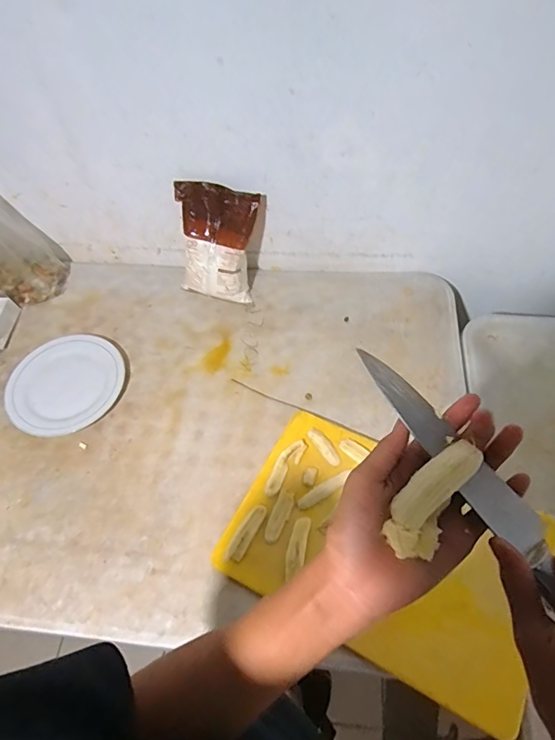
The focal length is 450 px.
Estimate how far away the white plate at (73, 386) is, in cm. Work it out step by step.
Edges: (5, 385), (125, 385)
Physical size ≈ 23.5 cm
Size in pixels = 125 - 5 = 120 px
Distance from the camera = focal length × physical size / size in pixels = 450 × 23.5 / 120 = 88.1 cm
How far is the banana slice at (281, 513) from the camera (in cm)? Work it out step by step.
Edges: (290, 492), (267, 543)
Physical size ≈ 8.9 cm
Size in pixels = √((290 - 267)² + (543 - 492)²) = 56 px
Distance from the camera = focal length × physical size / size in pixels = 450 × 8.9 / 56 = 71.5 cm
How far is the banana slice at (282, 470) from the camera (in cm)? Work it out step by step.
Edges: (302, 440), (265, 495)
Physical size ≈ 11.3 cm
Size in pixels = √((302 - 265)² + (495 - 440)²) = 66 px
Distance from the camera = focal length × physical size / size in pixels = 450 × 11.3 / 66 = 77.0 cm
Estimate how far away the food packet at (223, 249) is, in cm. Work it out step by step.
Edges: (217, 183), (217, 298)
Physical size ≈ 23.9 cm
Size in pixels = 298 - 183 = 115 px
Distance from the camera = focal length × physical size / size in pixels = 450 × 23.9 / 115 = 93.5 cm
